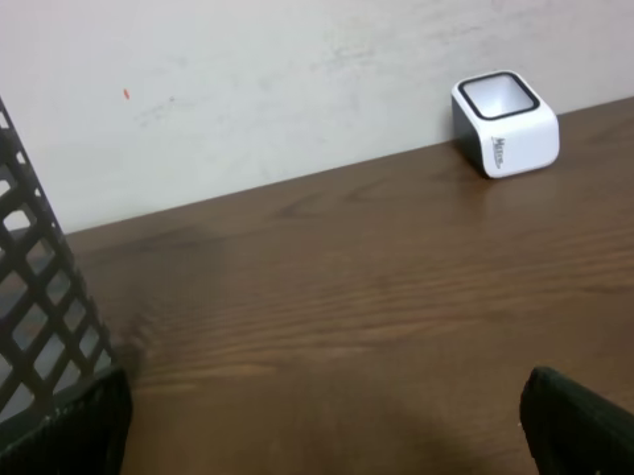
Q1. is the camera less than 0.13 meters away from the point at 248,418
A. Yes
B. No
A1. B

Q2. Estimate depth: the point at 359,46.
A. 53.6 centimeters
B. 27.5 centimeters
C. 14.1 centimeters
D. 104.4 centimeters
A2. A

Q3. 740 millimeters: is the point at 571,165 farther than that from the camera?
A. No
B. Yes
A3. A

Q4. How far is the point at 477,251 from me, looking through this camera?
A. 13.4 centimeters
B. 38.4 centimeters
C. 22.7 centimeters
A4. B

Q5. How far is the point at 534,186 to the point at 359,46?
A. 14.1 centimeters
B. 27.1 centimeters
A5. B

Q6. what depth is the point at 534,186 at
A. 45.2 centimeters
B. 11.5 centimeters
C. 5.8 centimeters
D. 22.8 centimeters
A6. A

